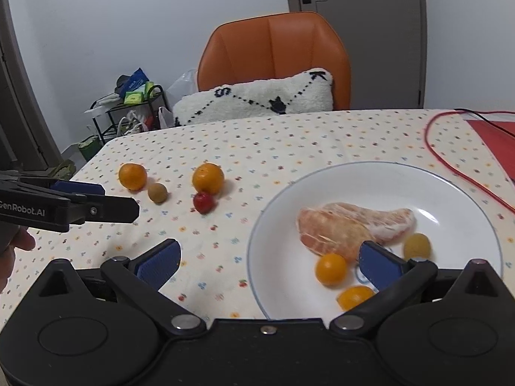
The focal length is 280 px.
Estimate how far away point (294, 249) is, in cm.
23.9
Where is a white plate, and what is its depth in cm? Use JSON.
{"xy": [286, 288], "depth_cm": 20.5}
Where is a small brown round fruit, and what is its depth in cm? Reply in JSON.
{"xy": [157, 192], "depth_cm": 33.4}
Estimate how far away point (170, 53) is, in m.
1.80
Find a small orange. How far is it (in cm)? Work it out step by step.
Pixel: (207, 179)
Opposite edges: (192, 175), (223, 181)
Size in pixels = √((223 - 192)² + (181 - 175)²) = 32 px
True size ≈ 3.8 cm
Depth = focal length · true size / size in pixels = 280 · 3.8 / 32 = 33.2 cm
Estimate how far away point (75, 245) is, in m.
0.29
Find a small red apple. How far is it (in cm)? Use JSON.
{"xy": [203, 200], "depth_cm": 30.8}
